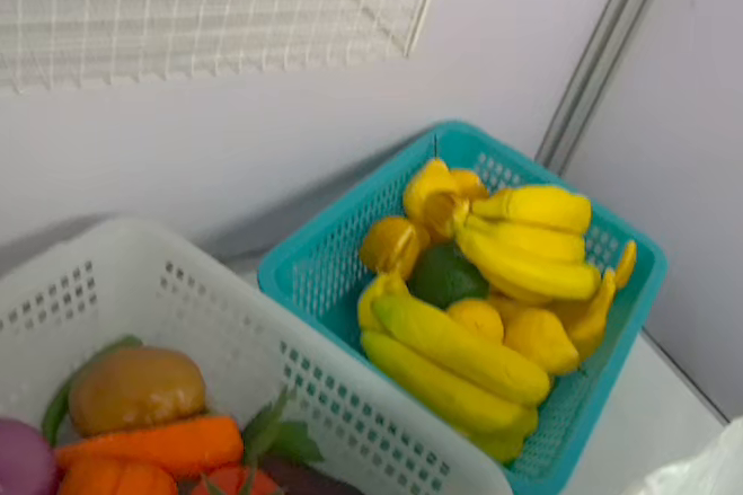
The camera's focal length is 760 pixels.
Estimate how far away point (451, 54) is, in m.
0.750
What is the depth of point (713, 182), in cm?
79.8
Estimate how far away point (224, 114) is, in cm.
63.2
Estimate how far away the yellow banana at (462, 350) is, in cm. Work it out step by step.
Actual size ≈ 15.3 cm
Edges: (373, 303), (546, 396)
Size in pixels = √((546 - 373)² + (396 - 303)²) = 196 px
Distance from the camera = focal length · actual size / size in pixels = 760 · 15.3 / 196 = 59.3 cm
